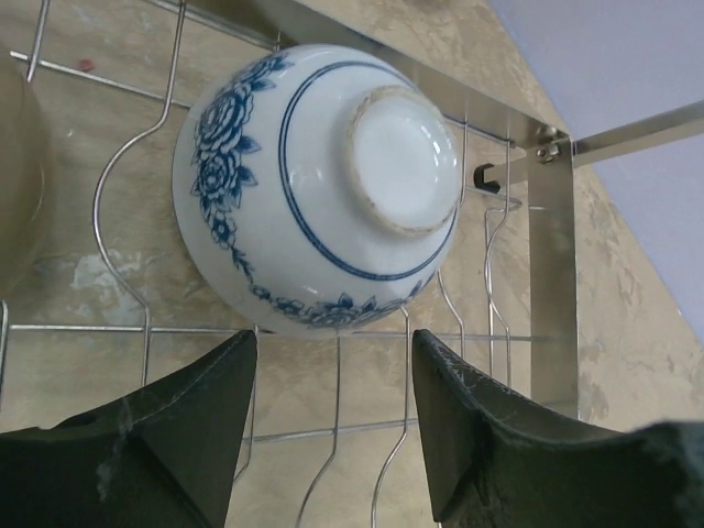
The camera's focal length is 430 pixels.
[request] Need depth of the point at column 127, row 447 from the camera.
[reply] 0.062 meters
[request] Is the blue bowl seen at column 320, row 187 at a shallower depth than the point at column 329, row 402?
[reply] Yep
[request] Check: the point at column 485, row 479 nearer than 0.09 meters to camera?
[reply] Yep
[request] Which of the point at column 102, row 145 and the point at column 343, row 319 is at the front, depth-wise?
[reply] The point at column 343, row 319
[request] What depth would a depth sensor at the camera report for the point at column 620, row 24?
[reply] 0.320 meters
